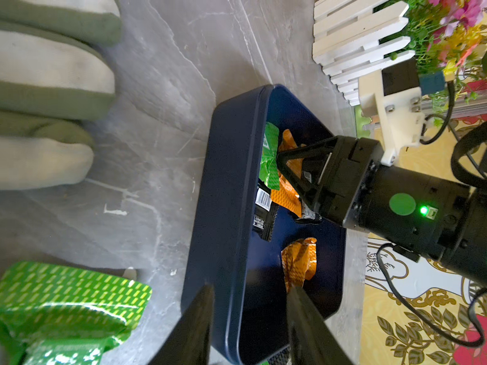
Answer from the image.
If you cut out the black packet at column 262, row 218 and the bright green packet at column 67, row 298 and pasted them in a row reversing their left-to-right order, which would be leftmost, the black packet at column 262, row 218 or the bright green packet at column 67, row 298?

The black packet.

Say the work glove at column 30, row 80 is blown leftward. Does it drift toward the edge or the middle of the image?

The edge.

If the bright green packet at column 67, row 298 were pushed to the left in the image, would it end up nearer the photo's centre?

No.

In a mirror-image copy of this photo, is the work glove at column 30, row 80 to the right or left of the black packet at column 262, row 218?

Right.

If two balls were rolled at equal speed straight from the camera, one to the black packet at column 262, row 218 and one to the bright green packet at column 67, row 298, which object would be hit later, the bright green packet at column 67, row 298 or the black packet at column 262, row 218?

The black packet.

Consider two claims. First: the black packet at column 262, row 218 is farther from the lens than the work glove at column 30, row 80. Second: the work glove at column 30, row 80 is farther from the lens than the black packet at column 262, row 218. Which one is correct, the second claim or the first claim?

The first claim.

